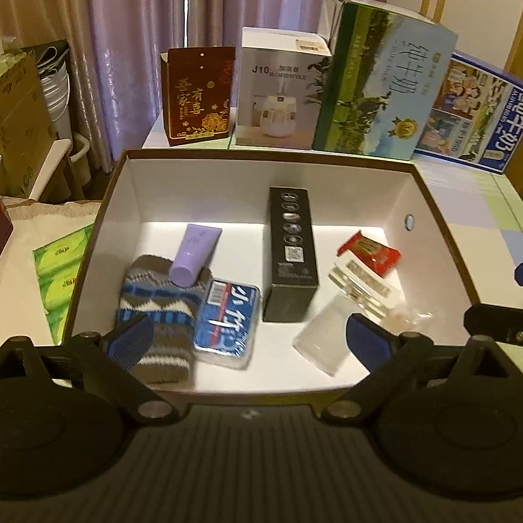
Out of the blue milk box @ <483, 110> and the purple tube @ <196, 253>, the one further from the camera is the blue milk box.
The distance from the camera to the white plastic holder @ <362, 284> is 35.0 cm.
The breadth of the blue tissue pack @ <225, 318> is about 5.6 cm.
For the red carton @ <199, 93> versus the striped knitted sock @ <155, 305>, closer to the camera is the striped knitted sock.
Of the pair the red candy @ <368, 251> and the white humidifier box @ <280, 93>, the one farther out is the white humidifier box.
